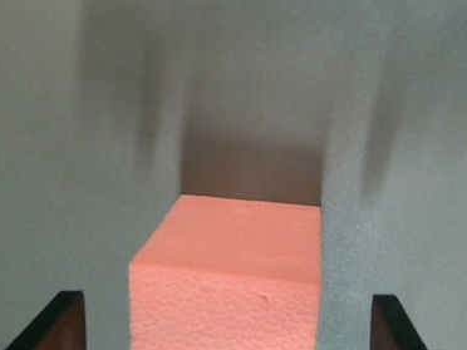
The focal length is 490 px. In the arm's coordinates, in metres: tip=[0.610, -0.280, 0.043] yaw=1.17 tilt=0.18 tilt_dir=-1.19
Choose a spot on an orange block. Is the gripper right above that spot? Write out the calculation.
Orange block: pixel (226, 275)
Where the gripper would land: (229, 319)
Gap right in the picture ≈ 0.003 m
Gap up in the picture ≈ 0.024 m
Picture right, in the arm's axes = (cos(yaw), sin(yaw)) = (cos(1.17), sin(1.17)) = (0.390, 0.921)
Picture up, in the arm's axes = (-sin(yaw), cos(yaw)) = (-0.921, 0.390)
Move = gap right * picture right + gap up * picture up = 0.003 * (0.390, 0.921) + 0.024 * (-0.921, 0.390) = (-0.021, 0.012) m
Goal = tip + move = (0.610, -0.280) + (-0.021, 0.012) = (0.589, -0.268) m
Length of the move = sqrt((-0.021)^2 + 0.012^2) = 0.024 m
Lined up (within 0.02 m)? 0.024 >= 0.02, so no
